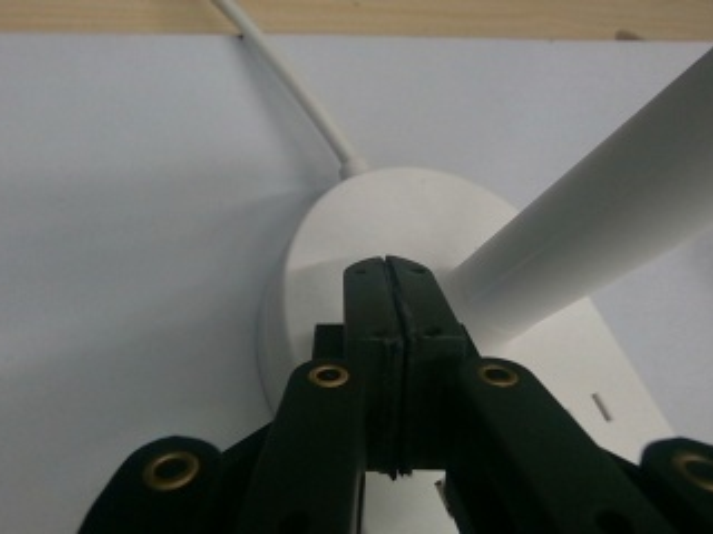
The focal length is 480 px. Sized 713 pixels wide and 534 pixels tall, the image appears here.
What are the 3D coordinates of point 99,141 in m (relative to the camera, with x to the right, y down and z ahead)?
(-0.080, -0.039, 0.146)

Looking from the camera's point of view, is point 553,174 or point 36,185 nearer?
point 36,185

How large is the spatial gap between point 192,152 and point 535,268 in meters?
0.115

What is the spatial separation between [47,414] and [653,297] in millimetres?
230

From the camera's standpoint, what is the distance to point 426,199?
0.478 feet

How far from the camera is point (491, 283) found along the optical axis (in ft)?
0.350

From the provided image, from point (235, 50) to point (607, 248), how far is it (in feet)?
0.524

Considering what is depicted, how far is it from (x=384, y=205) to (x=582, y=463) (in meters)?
0.094

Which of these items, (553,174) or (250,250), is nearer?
(250,250)

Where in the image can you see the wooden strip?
(313,16)

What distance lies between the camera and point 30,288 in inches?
4.70

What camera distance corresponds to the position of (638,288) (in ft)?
0.704

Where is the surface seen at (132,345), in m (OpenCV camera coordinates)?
(-0.058, 0.021, 0.123)

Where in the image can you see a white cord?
(297, 92)

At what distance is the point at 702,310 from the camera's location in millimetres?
225

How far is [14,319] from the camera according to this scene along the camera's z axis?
115 mm

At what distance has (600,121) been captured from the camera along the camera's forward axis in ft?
0.889

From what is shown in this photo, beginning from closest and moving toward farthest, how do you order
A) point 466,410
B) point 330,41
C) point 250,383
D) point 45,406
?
point 466,410, point 45,406, point 250,383, point 330,41

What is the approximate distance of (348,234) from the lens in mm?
129
